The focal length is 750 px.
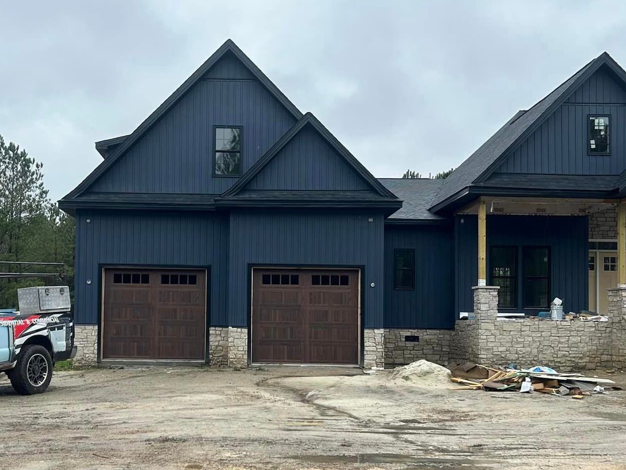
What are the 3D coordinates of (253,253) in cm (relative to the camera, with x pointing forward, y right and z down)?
(1965, -158, 50)

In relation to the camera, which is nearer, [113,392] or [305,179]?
[113,392]

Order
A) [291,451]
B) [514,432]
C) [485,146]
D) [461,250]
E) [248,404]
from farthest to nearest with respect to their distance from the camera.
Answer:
[485,146]
[461,250]
[248,404]
[514,432]
[291,451]

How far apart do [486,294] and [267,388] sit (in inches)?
303

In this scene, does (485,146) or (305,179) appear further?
(485,146)

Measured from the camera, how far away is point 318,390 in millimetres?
14676

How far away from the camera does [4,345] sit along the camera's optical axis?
12.1m

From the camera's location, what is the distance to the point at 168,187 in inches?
819

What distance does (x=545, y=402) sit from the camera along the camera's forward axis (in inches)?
530

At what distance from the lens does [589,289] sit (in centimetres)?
2327

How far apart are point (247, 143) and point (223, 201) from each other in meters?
2.66

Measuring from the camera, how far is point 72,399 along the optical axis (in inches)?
494

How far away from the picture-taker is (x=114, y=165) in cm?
2061

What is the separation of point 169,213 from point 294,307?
4.31 meters

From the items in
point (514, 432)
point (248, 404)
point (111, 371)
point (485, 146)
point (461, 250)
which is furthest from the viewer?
point (485, 146)

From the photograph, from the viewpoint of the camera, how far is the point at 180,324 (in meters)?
20.2

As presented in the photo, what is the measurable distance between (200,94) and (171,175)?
2.53 m

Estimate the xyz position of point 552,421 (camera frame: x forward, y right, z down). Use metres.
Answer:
(11.27, 3.51, 2.75)

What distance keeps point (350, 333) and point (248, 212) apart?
4.15 m

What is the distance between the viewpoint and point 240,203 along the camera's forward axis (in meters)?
19.4

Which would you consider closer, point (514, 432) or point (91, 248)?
point (514, 432)

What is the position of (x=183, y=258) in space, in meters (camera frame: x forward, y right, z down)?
(20.27, -3.54, 0.63)

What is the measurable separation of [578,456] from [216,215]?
13671mm
